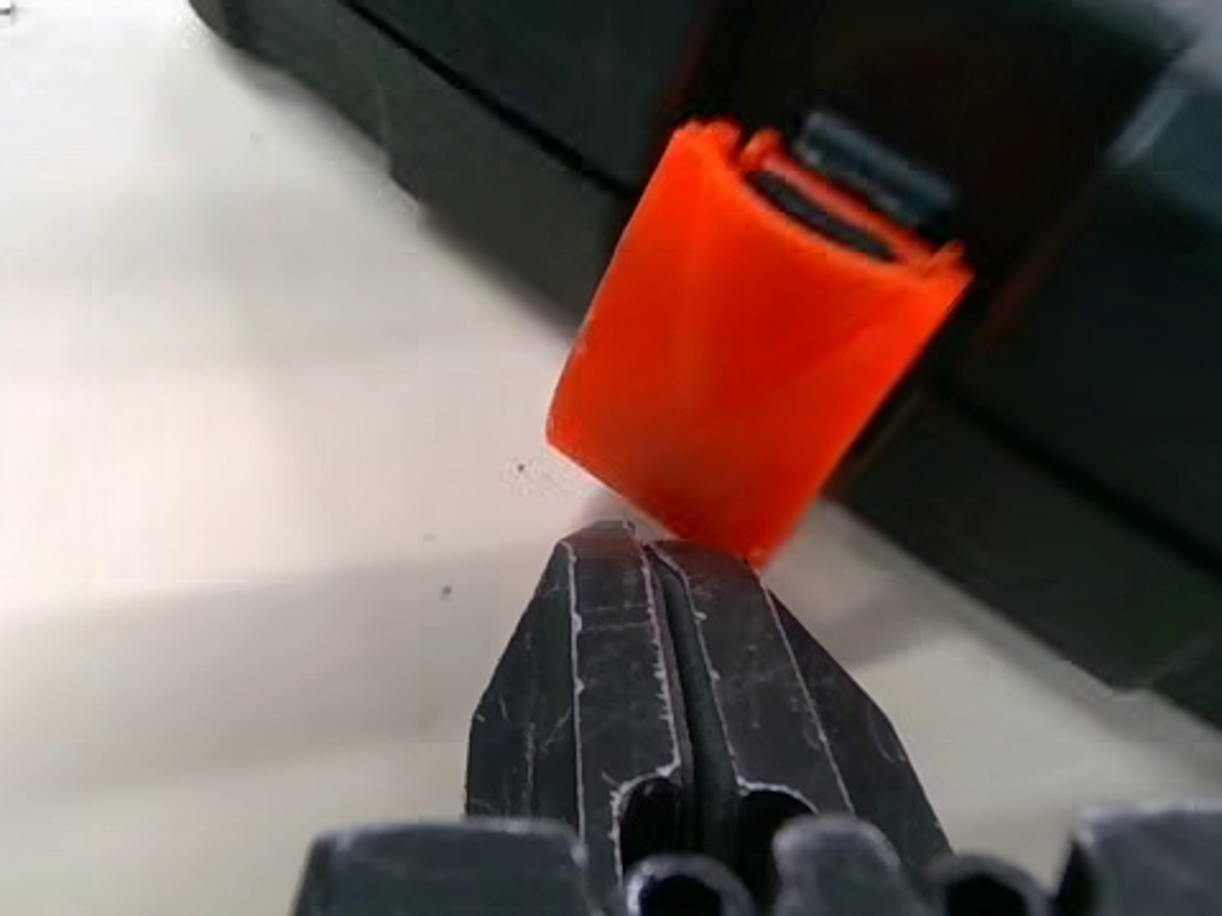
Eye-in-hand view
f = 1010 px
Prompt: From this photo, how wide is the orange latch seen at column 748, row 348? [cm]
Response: 2.6 centimetres

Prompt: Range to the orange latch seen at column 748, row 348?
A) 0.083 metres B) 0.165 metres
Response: A

